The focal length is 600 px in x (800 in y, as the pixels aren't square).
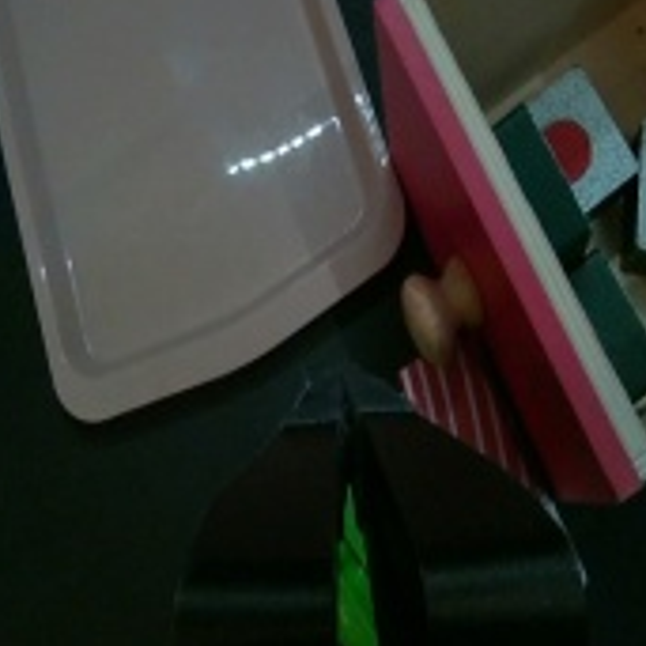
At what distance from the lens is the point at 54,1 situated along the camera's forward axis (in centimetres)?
27.2

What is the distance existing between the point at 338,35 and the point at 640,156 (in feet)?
0.390

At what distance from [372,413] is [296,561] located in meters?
0.043

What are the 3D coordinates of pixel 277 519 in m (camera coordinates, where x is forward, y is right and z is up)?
(0.084, -0.006, -0.021)

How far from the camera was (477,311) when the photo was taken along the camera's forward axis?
17.1 centimetres

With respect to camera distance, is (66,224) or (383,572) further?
(66,224)

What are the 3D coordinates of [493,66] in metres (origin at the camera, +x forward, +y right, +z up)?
(0.201, 0.058, 0.065)

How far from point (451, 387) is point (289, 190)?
9.1cm

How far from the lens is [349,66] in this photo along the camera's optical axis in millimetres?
240

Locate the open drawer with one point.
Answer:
[587,73]

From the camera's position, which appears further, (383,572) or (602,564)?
(602,564)

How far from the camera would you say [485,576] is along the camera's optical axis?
74mm

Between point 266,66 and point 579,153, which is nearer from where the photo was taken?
point 579,153

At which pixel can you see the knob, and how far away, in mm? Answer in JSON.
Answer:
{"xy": [436, 307], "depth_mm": 172}

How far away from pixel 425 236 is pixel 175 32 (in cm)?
13.1

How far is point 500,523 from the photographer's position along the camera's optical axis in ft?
0.270

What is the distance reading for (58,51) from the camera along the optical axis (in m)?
0.266

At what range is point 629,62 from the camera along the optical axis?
22.1cm

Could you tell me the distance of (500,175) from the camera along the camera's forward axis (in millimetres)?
140
